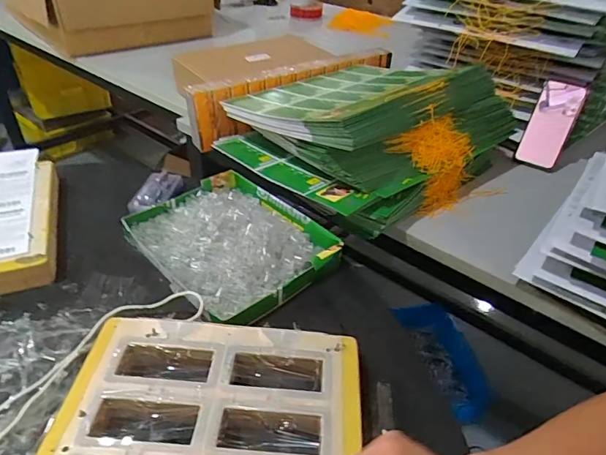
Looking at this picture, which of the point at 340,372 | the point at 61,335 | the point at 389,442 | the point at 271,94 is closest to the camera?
the point at 389,442

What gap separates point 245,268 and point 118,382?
210mm

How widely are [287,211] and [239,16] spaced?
1.416 metres

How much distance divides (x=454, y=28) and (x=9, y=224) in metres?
0.868

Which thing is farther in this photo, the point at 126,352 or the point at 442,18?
the point at 442,18

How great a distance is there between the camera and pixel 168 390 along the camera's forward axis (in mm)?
432

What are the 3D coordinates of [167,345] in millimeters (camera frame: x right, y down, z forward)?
(-143, 125, 472)

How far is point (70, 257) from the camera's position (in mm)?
622

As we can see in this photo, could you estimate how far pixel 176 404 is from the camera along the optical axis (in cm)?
42.2

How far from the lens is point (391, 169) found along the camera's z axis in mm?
675

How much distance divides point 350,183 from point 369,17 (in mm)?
1351

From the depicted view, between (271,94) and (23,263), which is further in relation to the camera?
(271,94)

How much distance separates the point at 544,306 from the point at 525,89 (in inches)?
19.49

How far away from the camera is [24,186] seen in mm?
687

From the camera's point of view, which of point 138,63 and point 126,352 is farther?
point 138,63

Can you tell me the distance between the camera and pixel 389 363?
51.7 centimetres

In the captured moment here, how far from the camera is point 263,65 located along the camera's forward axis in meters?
1.065

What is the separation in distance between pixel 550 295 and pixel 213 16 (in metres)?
1.413

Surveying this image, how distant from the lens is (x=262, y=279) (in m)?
0.587

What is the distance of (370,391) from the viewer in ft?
1.580

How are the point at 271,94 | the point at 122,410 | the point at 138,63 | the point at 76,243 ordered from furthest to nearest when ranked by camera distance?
1. the point at 138,63
2. the point at 271,94
3. the point at 76,243
4. the point at 122,410

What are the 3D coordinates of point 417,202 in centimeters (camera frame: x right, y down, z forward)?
(18.4, -3.9, 72.0)

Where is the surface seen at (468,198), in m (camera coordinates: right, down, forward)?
(0.287, -0.050, 0.776)
